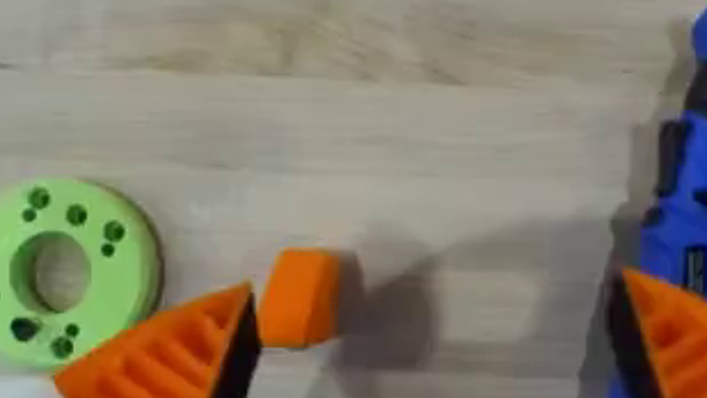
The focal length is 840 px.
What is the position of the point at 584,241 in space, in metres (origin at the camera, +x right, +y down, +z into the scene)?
(0.110, 0.020, 0.389)

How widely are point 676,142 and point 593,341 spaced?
9.9 cm

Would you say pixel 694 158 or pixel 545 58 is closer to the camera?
pixel 694 158

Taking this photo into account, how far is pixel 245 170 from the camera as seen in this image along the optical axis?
0.410 metres

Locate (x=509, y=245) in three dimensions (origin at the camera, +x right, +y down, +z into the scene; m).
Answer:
(0.074, 0.022, 0.393)

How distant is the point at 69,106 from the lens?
1.385 feet

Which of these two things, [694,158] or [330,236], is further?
[330,236]

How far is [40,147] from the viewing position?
1.381 feet

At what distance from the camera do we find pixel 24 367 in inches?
16.13

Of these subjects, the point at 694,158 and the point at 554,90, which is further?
the point at 554,90

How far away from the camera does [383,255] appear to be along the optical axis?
0.398m

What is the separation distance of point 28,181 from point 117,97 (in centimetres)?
5.9

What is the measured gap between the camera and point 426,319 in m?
0.392

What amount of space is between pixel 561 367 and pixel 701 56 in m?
0.156

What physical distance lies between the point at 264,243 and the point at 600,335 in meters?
0.165

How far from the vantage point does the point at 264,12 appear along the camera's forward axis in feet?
1.372

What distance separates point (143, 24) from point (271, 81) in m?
0.070

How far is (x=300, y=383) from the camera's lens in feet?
1.294

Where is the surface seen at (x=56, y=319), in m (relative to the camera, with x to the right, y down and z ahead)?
(-0.135, 0.055, 0.388)

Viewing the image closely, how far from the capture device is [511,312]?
0.388m

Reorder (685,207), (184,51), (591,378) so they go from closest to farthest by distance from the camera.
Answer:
(685,207) → (591,378) → (184,51)

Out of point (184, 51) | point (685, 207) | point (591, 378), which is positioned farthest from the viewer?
point (184, 51)

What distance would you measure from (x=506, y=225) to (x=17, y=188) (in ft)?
0.748
